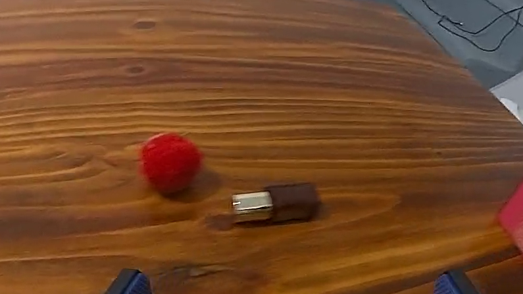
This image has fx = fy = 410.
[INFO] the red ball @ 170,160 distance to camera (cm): 25
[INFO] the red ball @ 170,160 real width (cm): 4
